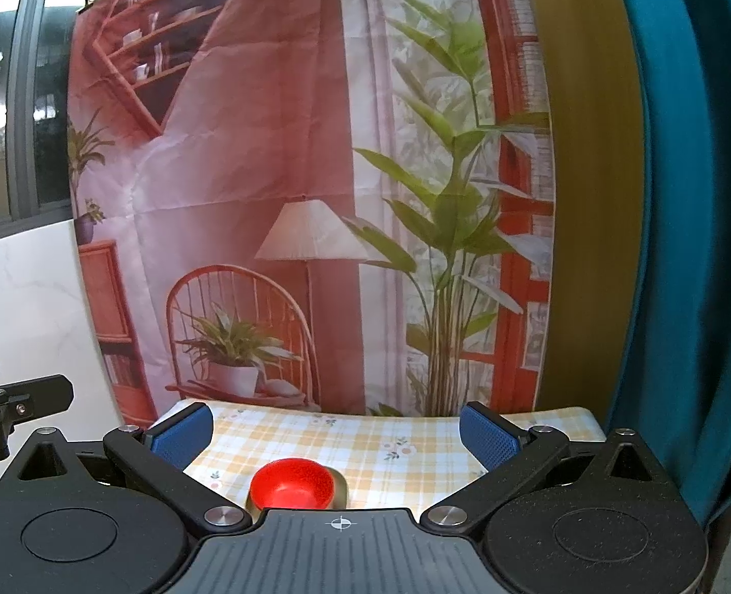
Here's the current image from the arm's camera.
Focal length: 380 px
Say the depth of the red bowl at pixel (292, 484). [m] 0.525 metres
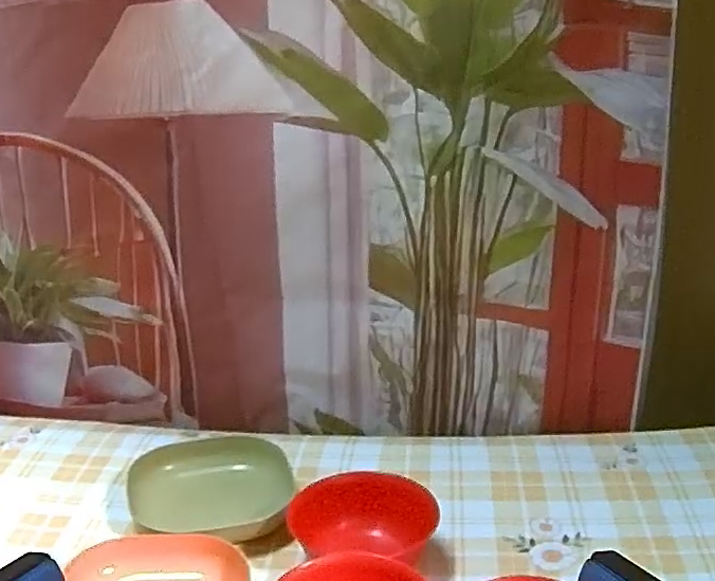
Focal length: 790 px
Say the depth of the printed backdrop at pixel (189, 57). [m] 0.775 metres
